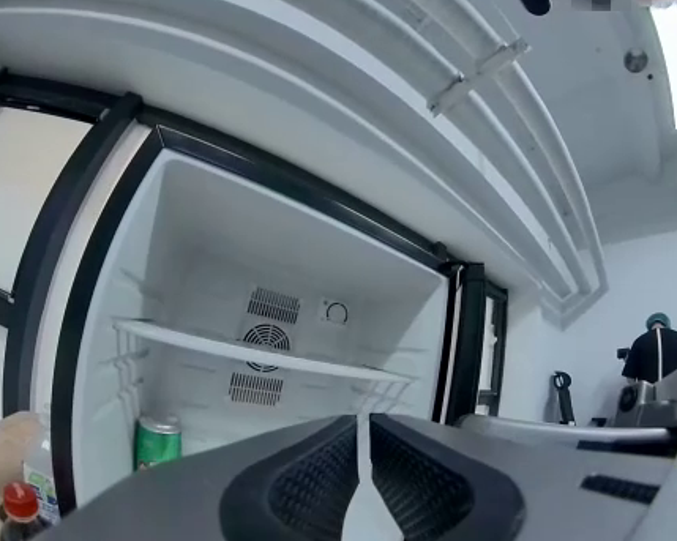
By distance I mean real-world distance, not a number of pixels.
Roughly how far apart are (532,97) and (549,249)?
1.227 meters

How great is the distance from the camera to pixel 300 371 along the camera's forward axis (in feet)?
1.314

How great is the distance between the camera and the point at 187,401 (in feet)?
1.002

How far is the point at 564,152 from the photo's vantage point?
2.338 ft

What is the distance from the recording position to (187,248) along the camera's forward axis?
349 mm

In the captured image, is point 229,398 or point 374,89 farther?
point 374,89

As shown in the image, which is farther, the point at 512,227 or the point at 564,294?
the point at 564,294

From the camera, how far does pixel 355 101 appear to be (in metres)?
0.877

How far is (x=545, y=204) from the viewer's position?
101.1 centimetres

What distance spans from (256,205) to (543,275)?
233.8 cm

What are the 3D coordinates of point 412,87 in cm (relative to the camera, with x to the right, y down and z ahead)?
(26.2, -70.0, 76.2)

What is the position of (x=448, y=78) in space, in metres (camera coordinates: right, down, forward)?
(0.362, -0.680, 0.658)

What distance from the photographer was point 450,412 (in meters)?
0.250

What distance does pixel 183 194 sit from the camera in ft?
0.717

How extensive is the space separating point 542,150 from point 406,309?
3.414 ft

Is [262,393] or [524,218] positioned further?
[524,218]

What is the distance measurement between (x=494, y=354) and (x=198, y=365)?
6.274 ft
